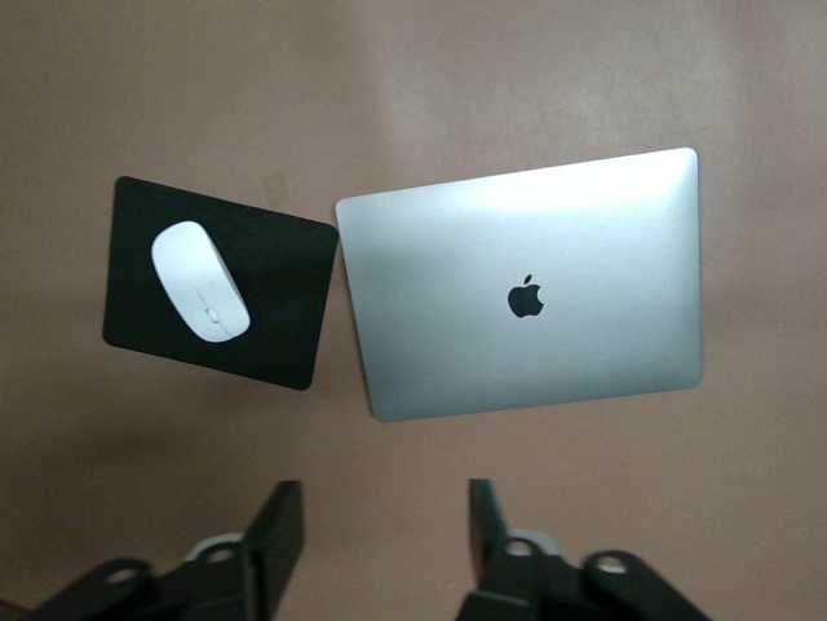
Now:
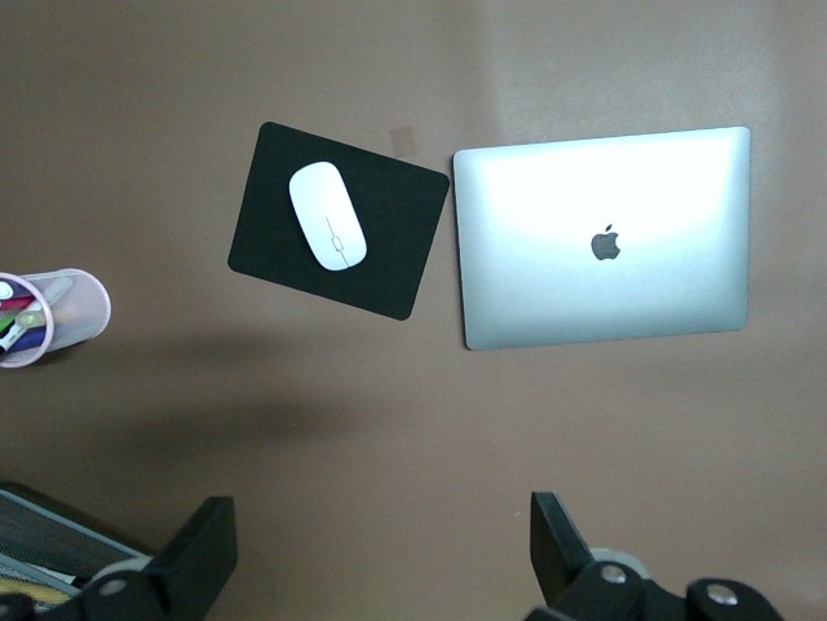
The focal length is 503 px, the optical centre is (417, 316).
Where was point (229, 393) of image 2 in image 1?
[126, 473]
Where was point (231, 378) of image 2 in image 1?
[126, 457]
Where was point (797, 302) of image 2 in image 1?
[763, 351]
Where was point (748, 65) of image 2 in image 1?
[693, 70]
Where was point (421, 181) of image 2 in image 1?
[305, 235]
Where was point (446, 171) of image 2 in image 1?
[332, 221]
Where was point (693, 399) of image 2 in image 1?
[641, 463]
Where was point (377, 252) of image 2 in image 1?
[264, 320]
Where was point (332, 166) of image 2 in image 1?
[198, 226]
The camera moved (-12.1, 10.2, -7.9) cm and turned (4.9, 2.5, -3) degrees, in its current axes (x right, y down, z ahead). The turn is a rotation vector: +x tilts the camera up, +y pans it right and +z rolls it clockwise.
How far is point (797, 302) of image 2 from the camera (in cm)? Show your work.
Same point in image 1: (763, 351)
Lens distortion: small
With the camera's turn undone = (763, 351) rotated by (-4.9, -2.5, 3) degrees = (732, 410)
Shift in y = 410 − 302 = 108 px
Pixels from centre = 410 − 316 = 94 px
Depth = (focal length × move down − pixels from centre × move ahead) / shift = (503 × 10.2 − 94 × (-7.9)) / 108 = (5130.6 − (-742.6)) / 108 = 5873.2 / 108 = 54.4 cm
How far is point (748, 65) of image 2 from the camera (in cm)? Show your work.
Same point in image 1: (693, 70)
Lens distortion: small
With the camera's turn undone = (693, 70) rotated by (-4.9, -2.5, 3) degrees = (667, 139)
Shift in x = 667 − 748 = -81 px
Pixels from centre = 667 − 417 = 250 px
Depth = (focal length × move right − pixels from centre × move ahead) / shift = (503 × (-12.1) − 250 × (-7.9)) / (-81) = (-6086.3 − (-1975)) / (-81) = -4111.3 / (-81) = 50.8 cm
